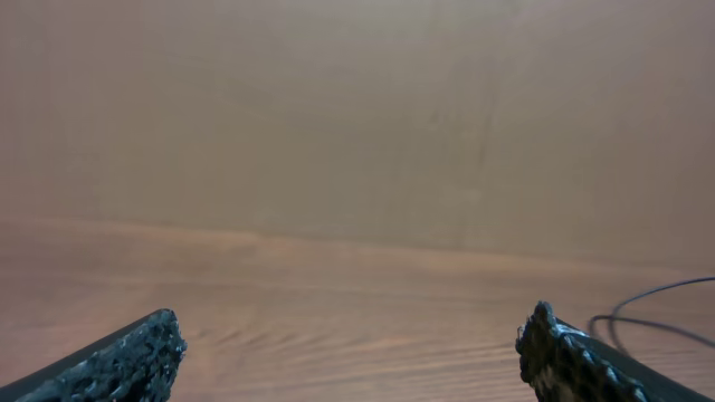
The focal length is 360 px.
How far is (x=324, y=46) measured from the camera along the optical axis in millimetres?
552

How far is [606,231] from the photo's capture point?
2.360 ft

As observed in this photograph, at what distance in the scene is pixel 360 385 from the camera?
35.2 centimetres

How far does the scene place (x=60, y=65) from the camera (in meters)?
0.52

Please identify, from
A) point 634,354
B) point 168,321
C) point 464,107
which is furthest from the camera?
point 464,107

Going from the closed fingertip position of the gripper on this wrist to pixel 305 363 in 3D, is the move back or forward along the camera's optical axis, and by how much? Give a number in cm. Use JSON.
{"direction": "forward", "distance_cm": 27.3}

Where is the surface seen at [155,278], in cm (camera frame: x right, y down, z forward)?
(-26.2, 10.0, 46.7)

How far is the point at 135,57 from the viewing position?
52.8 cm

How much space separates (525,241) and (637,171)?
247mm

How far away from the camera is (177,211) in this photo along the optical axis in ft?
1.99

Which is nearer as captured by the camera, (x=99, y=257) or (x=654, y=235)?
(x=99, y=257)

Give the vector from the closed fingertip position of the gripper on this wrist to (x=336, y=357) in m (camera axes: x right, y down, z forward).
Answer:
(-0.022, 0.131, 0.287)

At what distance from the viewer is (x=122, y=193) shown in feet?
1.93

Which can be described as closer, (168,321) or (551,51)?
(168,321)

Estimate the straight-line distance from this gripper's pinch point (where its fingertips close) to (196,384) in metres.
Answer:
0.30

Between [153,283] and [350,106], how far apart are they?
378 millimetres

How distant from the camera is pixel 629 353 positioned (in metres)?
0.46

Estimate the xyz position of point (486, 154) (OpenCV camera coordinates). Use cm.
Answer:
(22.6, -8.3, 63.9)

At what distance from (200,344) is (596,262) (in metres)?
0.73

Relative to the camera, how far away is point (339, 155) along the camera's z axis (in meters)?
0.61

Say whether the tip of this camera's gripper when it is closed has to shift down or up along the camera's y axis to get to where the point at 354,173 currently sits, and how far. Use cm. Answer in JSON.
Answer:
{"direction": "up", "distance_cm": 8.2}

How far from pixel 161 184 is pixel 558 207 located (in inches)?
27.97

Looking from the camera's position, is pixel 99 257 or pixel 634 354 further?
pixel 99 257

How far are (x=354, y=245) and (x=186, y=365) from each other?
13.64 inches

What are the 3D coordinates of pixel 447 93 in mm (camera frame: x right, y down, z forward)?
(147, -179, 598)

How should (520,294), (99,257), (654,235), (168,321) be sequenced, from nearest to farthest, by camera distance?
(168,321) < (99,257) < (520,294) < (654,235)
